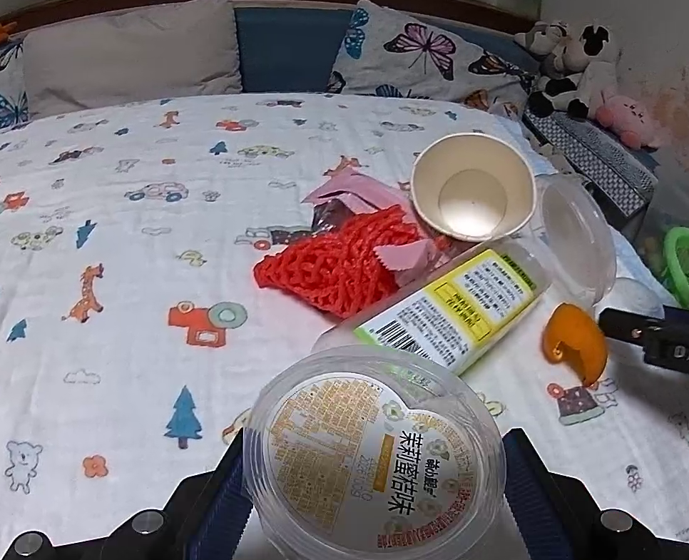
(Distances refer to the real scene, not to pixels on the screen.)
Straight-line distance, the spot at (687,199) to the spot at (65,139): 103.4 cm.
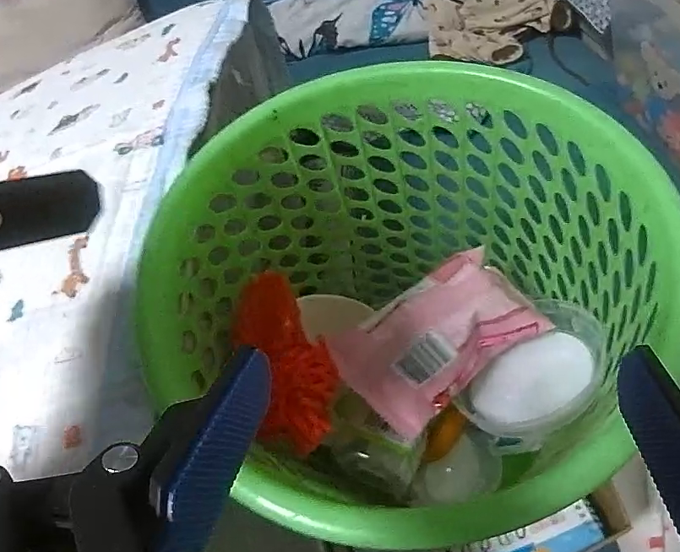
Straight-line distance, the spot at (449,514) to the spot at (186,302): 16.4 cm.
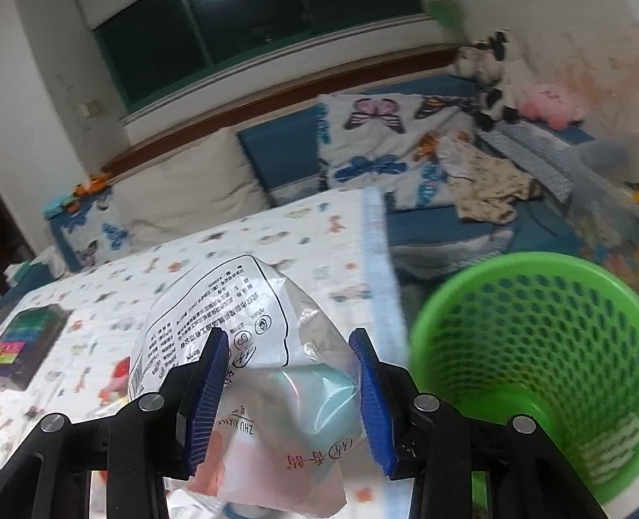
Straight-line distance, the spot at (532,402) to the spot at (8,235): 350.3 cm.
